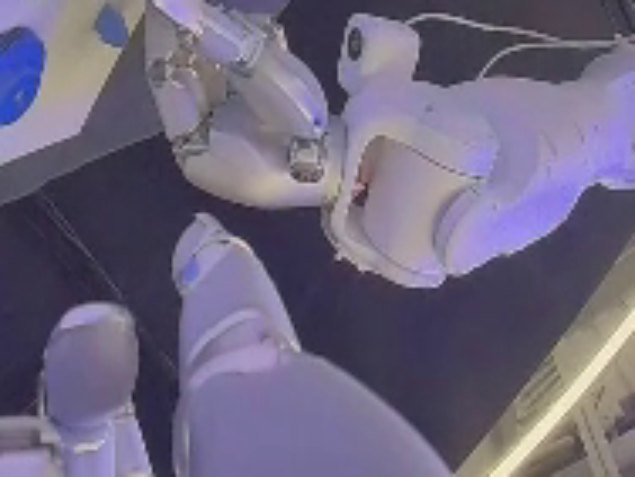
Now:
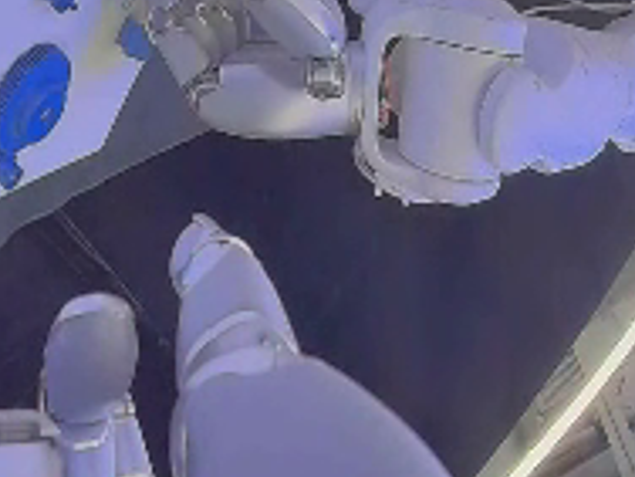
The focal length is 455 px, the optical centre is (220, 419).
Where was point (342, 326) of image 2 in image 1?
[319, 323]
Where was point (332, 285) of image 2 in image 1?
[311, 281]
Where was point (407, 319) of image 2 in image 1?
[385, 318]
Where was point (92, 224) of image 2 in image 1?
[72, 208]
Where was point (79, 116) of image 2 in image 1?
[53, 100]
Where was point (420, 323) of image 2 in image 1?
[398, 322]
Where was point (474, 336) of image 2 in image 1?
[452, 338]
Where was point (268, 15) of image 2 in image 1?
moved
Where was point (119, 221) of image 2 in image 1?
[100, 207]
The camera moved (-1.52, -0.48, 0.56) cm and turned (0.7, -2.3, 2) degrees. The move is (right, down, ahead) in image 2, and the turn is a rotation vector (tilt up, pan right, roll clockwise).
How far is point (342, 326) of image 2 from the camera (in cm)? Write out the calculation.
In image 1: (319, 323)
Lens distortion: too large to triangulate
Estimated depth ≈ 111.2 cm
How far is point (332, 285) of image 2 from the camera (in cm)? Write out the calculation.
In image 1: (311, 281)
Lens distortion: too large to triangulate
Estimated depth ≈ 107.0 cm
